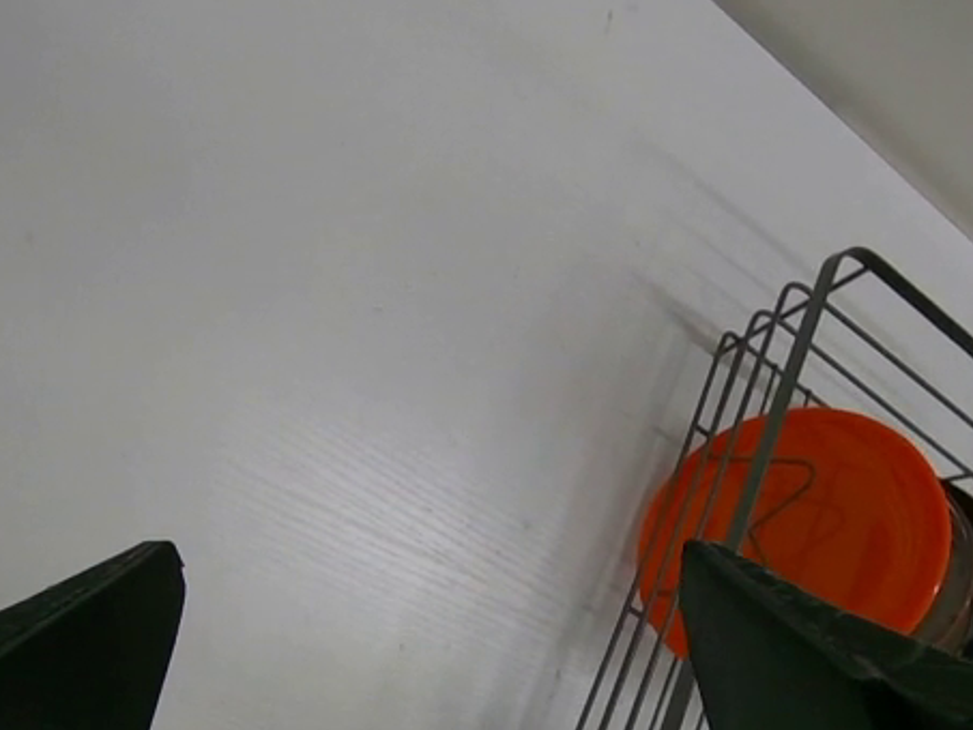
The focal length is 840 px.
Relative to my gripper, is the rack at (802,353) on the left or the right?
Right.
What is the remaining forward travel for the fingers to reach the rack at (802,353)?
Looks like 199 millimetres.
